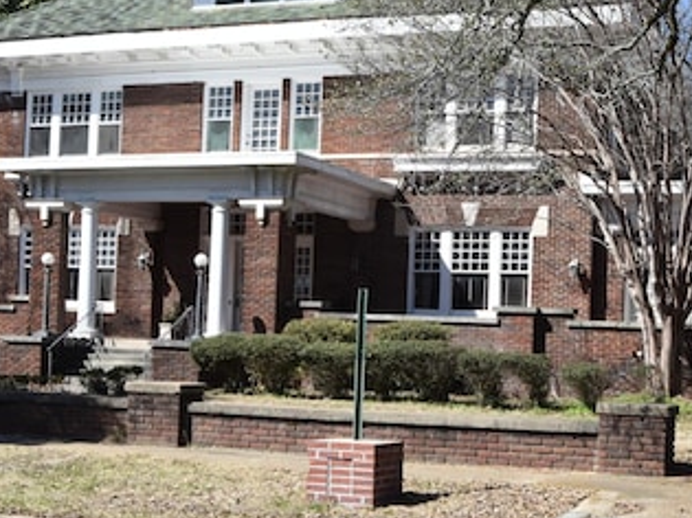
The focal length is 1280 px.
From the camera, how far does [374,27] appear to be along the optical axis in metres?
21.1

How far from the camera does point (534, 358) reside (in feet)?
58.8

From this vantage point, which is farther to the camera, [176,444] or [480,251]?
[480,251]

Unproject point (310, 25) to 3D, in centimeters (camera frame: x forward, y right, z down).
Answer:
(2756, -74, -499)

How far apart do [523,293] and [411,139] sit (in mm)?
5181

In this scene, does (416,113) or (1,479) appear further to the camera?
(416,113)

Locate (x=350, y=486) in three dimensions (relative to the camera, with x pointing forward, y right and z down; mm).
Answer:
(11703, 42, 2078)

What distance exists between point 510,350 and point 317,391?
176 inches

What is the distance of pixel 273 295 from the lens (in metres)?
24.2

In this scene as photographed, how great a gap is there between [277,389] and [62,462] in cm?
534

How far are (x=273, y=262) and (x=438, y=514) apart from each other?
13.2 metres

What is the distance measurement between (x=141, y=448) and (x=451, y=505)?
528 cm

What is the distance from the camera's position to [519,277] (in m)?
26.4

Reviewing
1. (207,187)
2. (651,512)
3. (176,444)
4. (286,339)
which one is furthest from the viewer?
(207,187)

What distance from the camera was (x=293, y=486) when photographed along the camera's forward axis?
12.7 m

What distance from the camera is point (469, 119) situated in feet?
65.5

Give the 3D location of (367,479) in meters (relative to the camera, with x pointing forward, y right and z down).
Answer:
(11.61, 0.20, 2.00)

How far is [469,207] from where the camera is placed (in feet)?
87.2

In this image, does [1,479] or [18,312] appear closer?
[1,479]

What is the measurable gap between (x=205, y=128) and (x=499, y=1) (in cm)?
1653

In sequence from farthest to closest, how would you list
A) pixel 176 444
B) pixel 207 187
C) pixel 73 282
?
pixel 73 282 > pixel 207 187 > pixel 176 444

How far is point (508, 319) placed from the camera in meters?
22.4

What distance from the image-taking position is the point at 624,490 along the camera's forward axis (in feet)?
41.4
